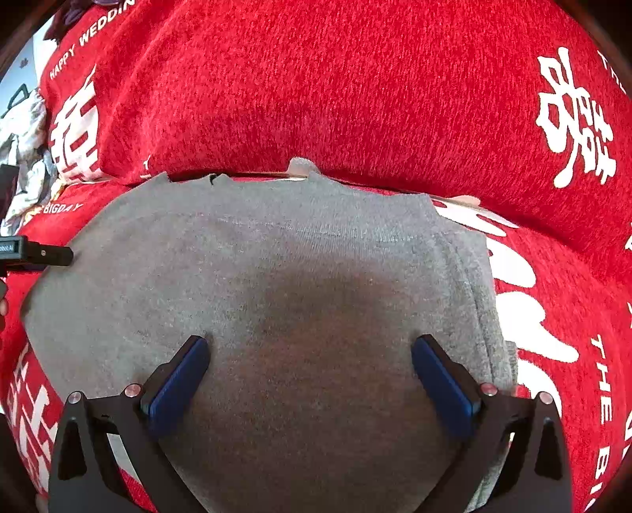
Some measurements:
Do you think the surface at <252, 186> or the surface at <220, 403> is closer to the camera? -> the surface at <220, 403>
If I'm looking through this camera, how far away is the surface at <363, 315>? -> 12.0 centimetres
Let me know the depth of the surface at <374, 112>. -> 18.1 centimetres
closest to cam between the surface at <108, 293> and the surface at <109, 207>? -> the surface at <108, 293>
